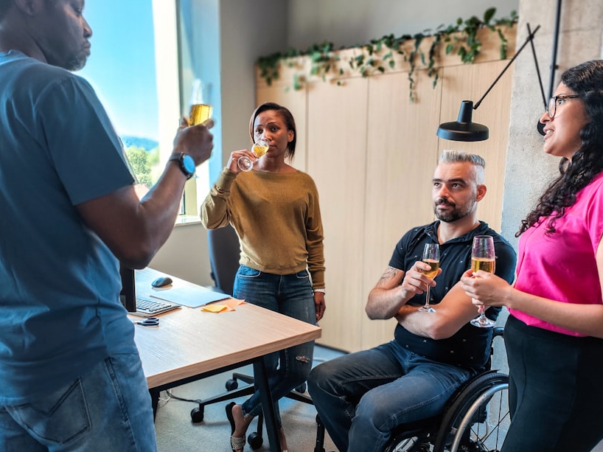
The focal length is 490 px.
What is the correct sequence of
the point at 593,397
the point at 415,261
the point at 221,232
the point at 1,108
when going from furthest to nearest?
the point at 221,232 > the point at 415,261 > the point at 593,397 > the point at 1,108

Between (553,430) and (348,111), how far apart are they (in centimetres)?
247

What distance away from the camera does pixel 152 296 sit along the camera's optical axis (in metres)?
2.01

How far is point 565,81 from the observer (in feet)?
4.11

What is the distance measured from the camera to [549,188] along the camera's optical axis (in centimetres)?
131

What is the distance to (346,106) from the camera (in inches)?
128

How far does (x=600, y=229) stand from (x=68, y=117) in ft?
3.56

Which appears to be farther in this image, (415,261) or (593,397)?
(415,261)

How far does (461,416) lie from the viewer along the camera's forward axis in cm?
159

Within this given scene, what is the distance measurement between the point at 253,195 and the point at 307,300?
0.54m

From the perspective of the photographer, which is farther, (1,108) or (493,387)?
(493,387)

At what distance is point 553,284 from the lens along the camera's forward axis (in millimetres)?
1181

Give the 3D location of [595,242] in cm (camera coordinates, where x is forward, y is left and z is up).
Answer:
(110, -65, -4)

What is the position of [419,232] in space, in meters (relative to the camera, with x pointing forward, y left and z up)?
(2.00, -0.48, -0.03)

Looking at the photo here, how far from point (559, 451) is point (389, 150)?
7.23 ft

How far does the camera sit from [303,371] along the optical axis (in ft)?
6.97

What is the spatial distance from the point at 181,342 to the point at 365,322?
2006 millimetres

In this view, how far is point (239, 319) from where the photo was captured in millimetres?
1721

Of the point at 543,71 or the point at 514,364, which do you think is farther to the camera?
the point at 543,71

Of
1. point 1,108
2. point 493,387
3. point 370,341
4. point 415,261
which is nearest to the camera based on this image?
point 1,108

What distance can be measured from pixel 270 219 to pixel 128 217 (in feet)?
4.50

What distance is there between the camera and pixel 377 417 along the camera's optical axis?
1531mm

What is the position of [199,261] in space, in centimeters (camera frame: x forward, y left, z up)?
(353, 75, -26)
